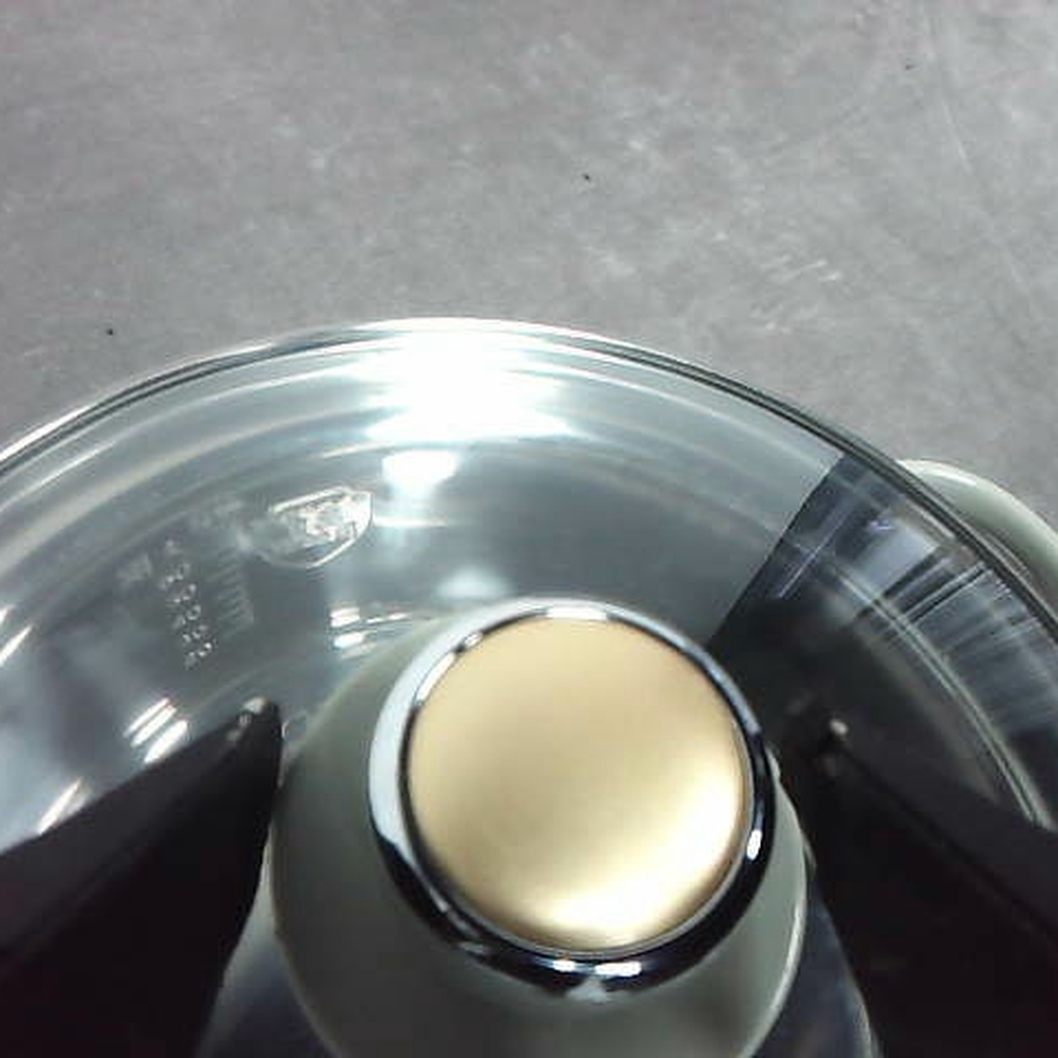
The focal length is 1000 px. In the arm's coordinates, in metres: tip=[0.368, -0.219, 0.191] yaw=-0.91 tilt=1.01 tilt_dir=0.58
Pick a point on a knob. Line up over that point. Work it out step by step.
Knob: at (571, 792)
Spot straight below the gripper: (534, 732)
Gap right in the picture: about 0.001 m
Gap up in the picture: about -0.016 m
Picture right, in the arm's axes = (cos(yaw), sin(yaw)) = (cos(-0.91), sin(-0.91)) = (0.614, -0.790)
Picture up, in the arm's axes = (-sin(yaw), cos(yaw)) = (0.790, 0.614)
Move = gap right * picture right + gap up * picture up = 0.001 * (0.614, -0.790) + (-0.016) * (0.790, 0.614) = (-0.012, -0.011) m
Goal = tip + move = (0.368, -0.219) + (-0.012, -0.011) = (0.356, -0.230) m
Length of the move = sqrt((-0.012)^2 + (-0.011)^2) = 0.016 m
Lined up already (within 0.02 m)? 0.016 < 0.02, so yes
